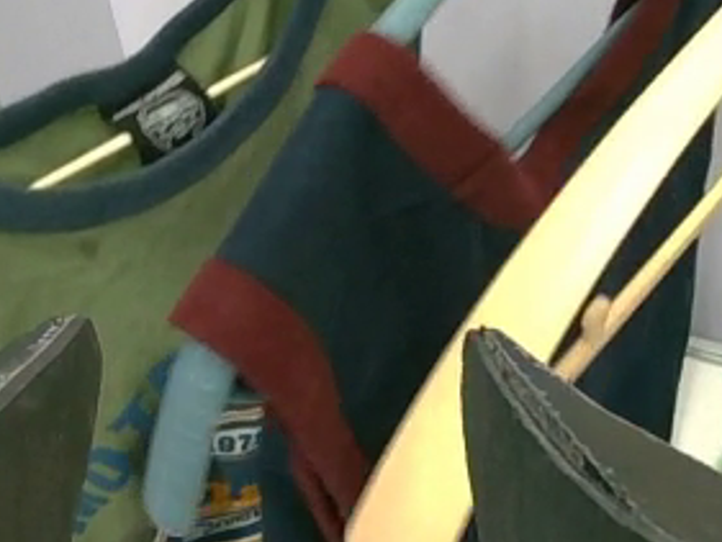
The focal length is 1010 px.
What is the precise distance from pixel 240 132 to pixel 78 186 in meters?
0.073

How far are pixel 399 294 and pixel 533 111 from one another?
4.53 inches

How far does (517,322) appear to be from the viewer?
0.193 metres

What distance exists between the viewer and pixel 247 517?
0.538 meters

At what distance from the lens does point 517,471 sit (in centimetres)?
10.9

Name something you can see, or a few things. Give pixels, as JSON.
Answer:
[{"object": "blue-grey hanger", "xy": [183, 422]}]

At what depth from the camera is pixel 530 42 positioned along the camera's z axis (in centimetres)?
68.6

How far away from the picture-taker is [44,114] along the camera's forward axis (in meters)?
0.354

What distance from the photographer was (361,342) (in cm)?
25.6

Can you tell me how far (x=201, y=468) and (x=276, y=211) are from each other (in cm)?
6.4

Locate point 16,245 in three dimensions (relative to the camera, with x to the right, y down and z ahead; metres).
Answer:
(-0.118, -0.009, 0.341)

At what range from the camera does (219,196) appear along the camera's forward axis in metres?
0.405

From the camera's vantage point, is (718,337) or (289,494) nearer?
(289,494)

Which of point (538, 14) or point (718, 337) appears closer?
point (538, 14)

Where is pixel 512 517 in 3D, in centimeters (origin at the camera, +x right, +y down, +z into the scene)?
(1.6, 2.7, 11.3)

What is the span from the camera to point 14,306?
1.148 feet

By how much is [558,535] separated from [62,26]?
2.348 ft
